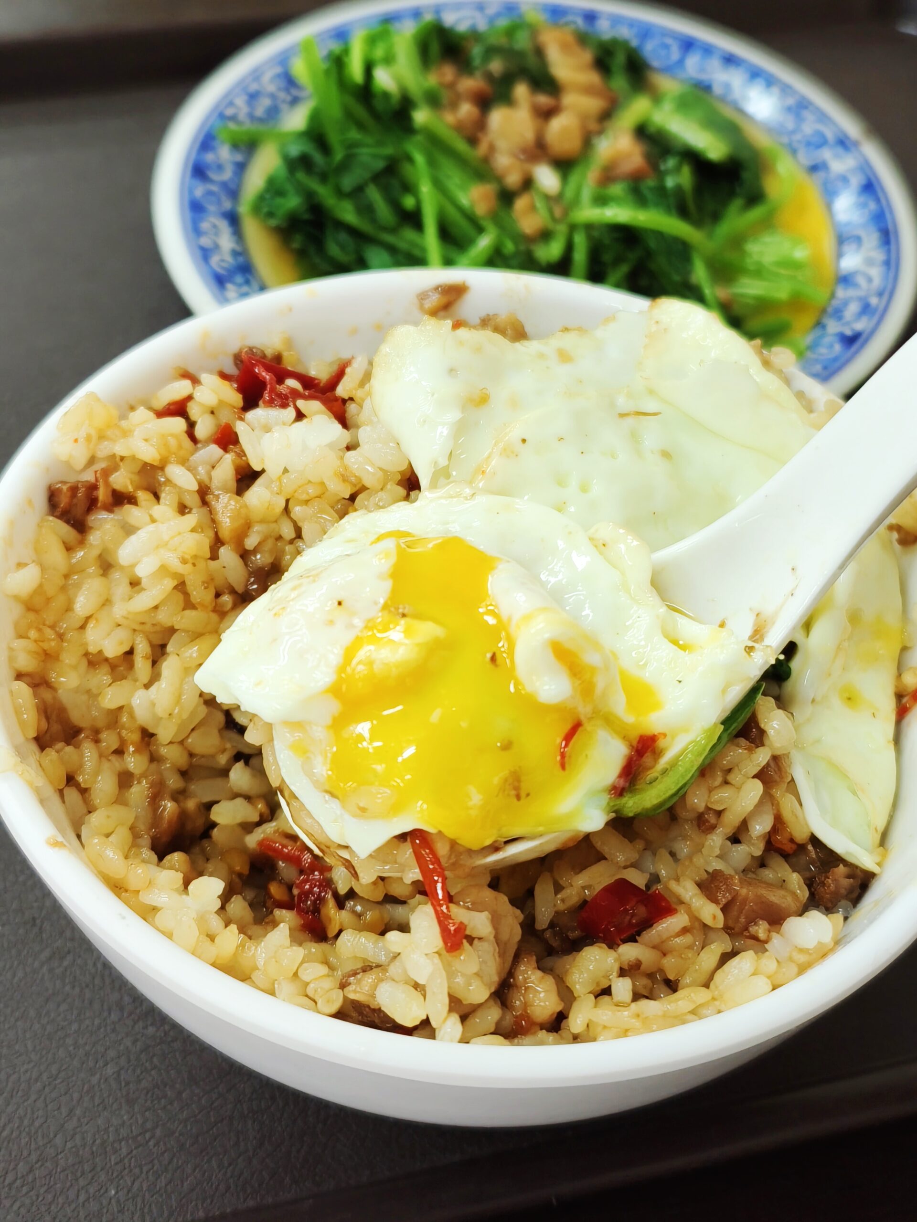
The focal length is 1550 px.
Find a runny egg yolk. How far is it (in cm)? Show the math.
Pixel: (448, 709)
Endpoints: (391, 540), (494, 838)
Apparent size = √((494 - 391)² + (838 - 540)²) = 315 px
True size ≈ 4.2 cm
Depth = focal length · true size / apparent size = 1550 · 4.2 / 315 = 20.7 cm
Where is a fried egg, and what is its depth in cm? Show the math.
Pixel: (664, 485)
Endpoints: (424, 324), (894, 749)
Apparent size = √((894 - 424)² + (749 - 324)²) = 634 px
True size ≈ 10.0 cm
Depth = focal length · true size / apparent size = 1550 · 10.0 / 634 = 24.4 cm
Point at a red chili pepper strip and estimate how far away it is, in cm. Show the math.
Pixel: (437, 890)
Endpoints: (416, 827), (457, 950)
Apparent size = √((457 - 416)² + (950 - 827)²) = 130 px
True size ≈ 1.8 cm
Depth = focal length · true size / apparent size = 1550 · 1.8 / 130 = 21.5 cm
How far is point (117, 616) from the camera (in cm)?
23.7
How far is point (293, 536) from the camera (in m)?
0.247
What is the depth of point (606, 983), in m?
0.217
